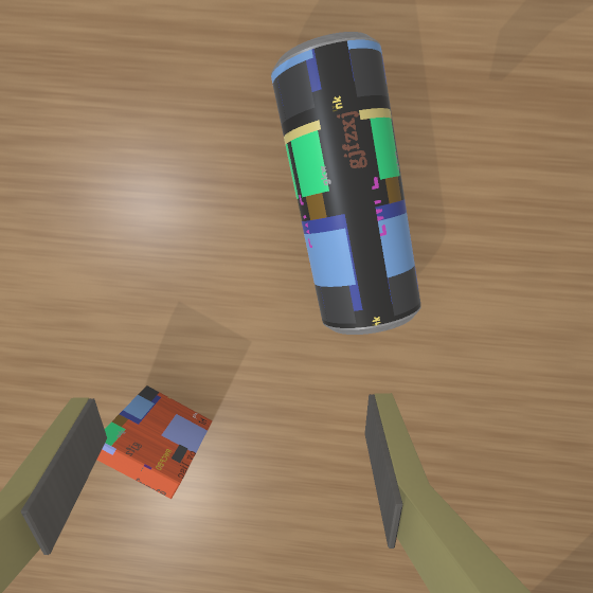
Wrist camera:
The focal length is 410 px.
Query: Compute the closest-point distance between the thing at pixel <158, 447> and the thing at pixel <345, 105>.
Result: 10.6 cm
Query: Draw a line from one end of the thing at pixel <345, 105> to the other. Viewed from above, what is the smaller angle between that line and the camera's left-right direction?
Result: 78 deg
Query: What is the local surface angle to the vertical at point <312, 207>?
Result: 44 deg
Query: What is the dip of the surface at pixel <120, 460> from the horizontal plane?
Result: 1 deg
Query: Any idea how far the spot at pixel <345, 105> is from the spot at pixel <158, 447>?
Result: 19.9 cm
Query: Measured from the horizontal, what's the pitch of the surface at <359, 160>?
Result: 13 deg
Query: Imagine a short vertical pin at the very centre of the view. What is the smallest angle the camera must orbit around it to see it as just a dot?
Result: 14 deg
